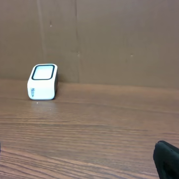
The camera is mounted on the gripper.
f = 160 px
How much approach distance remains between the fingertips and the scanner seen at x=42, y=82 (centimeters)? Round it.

That'd be 41 centimeters.

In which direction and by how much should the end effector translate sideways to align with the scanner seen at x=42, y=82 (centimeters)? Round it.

My estimate is 11 centimeters to the left.

